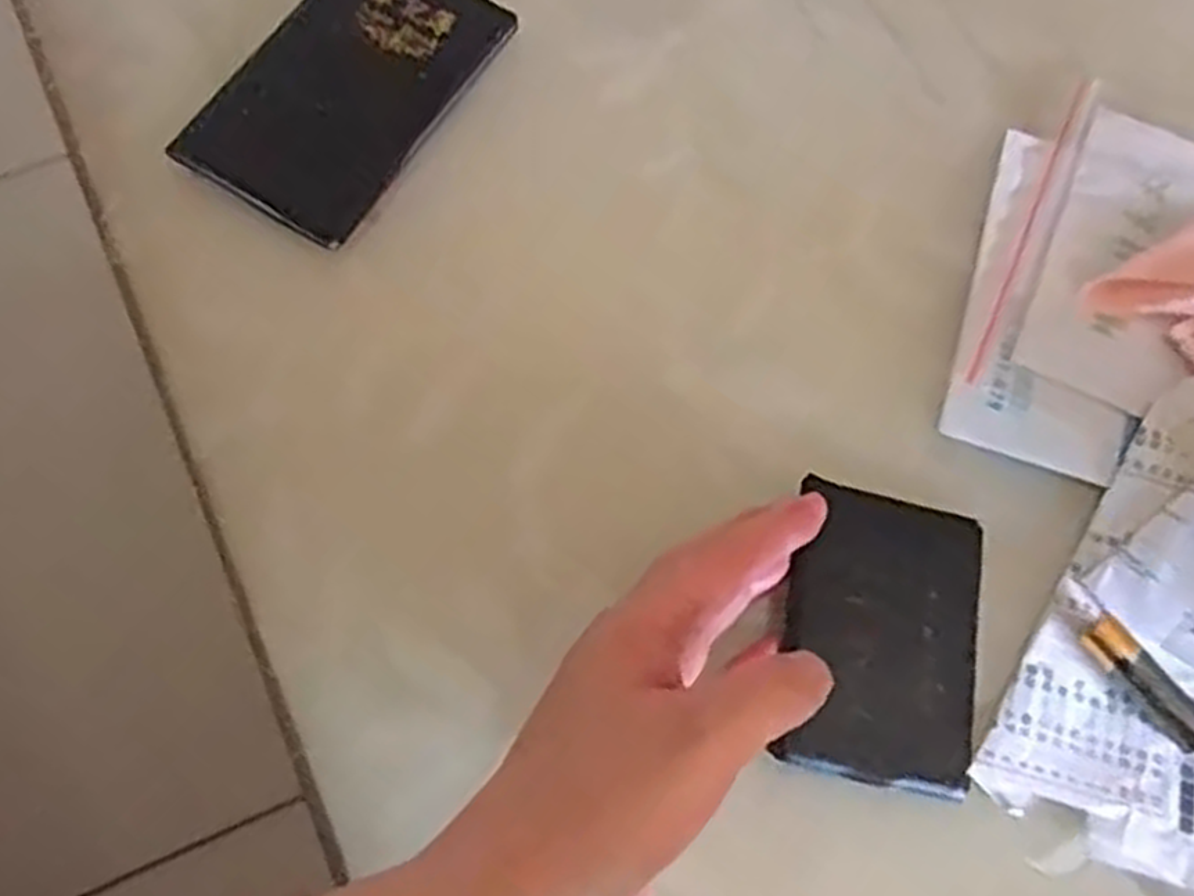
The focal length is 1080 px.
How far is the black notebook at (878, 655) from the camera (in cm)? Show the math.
Endpoints: (884, 495), (868, 785)
Real size ≈ 9.7 cm
Size in pixels = √((884 - 868)² + (785 - 495)²) = 290 px
Distance from the camera = focal length × real size / size in pixels = 1080 × 9.7 / 290 = 36.1 cm
